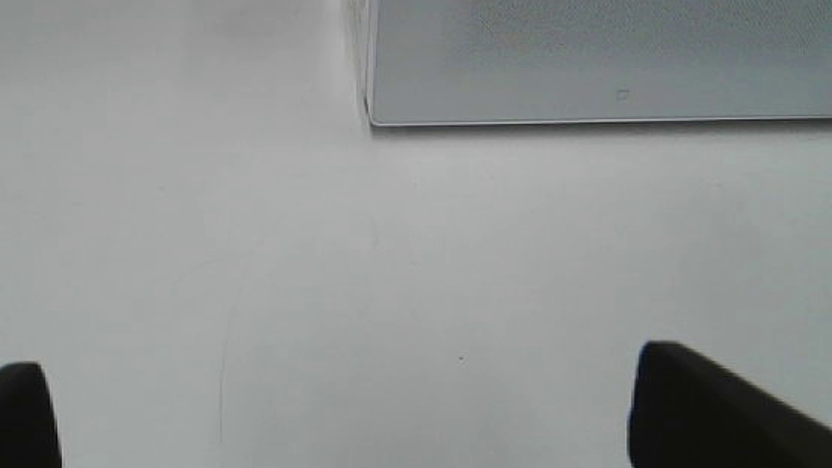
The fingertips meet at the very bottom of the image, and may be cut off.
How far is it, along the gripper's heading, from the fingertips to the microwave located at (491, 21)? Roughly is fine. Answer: 39 cm
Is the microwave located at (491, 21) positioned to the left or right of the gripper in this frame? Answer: right
